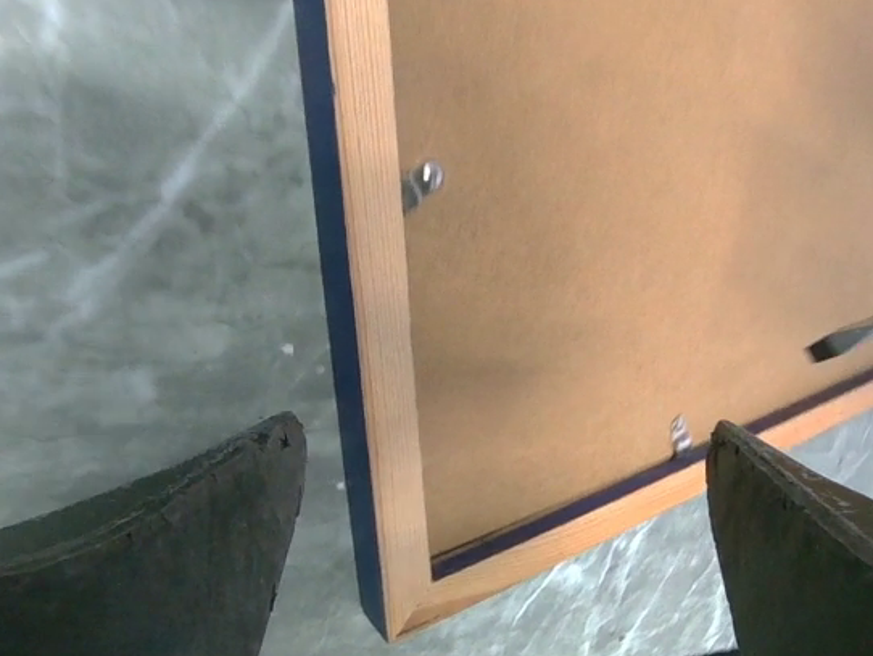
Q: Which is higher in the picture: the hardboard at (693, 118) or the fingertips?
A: the hardboard at (693, 118)
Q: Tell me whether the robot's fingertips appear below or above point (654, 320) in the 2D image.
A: below
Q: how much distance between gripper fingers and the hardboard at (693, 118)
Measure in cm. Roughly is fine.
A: 14
